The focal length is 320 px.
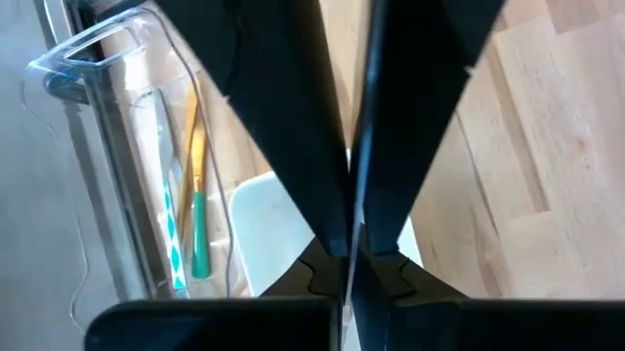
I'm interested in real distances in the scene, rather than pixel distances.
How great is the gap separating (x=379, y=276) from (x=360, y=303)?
0.019 meters

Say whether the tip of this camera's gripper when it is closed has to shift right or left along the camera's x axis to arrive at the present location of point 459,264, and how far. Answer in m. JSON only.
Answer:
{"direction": "right", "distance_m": 0.119}

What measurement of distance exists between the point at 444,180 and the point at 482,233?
0.056 metres

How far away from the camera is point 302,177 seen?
52mm

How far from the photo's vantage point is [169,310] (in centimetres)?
3.5

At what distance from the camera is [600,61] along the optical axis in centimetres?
24.5

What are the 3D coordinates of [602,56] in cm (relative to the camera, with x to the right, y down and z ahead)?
(22.3, -9.6, 24.4)

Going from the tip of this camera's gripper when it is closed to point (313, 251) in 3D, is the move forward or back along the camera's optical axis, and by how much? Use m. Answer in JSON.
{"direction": "back", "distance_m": 0.028}

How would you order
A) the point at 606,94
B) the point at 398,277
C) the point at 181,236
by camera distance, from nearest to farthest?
the point at 398,277 < the point at 606,94 < the point at 181,236

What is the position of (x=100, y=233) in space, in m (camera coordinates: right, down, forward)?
(-0.263, 0.067, 0.383)

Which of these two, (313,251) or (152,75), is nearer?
(313,251)

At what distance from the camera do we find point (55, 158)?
1.307ft

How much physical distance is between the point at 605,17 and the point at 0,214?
674 mm

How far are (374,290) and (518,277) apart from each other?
263mm

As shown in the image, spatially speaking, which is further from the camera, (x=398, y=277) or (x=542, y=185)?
(x=542, y=185)

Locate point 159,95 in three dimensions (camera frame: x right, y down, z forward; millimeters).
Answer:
(-182, -98, 367)

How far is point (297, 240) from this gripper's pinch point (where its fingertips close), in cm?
21.8

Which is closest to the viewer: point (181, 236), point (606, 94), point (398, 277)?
point (398, 277)

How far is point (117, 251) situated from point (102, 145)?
12.8cm

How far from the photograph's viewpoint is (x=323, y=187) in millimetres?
54

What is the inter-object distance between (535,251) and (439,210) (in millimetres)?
83

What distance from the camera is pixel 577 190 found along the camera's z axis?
0.830 feet

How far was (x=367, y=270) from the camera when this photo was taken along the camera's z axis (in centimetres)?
7.4

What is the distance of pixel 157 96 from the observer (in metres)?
0.368

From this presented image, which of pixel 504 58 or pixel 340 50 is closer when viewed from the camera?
pixel 504 58

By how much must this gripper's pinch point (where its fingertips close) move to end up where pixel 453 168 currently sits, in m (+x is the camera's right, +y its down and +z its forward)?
(0.112, -0.028, 0.170)

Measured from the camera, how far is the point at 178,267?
35.7 cm
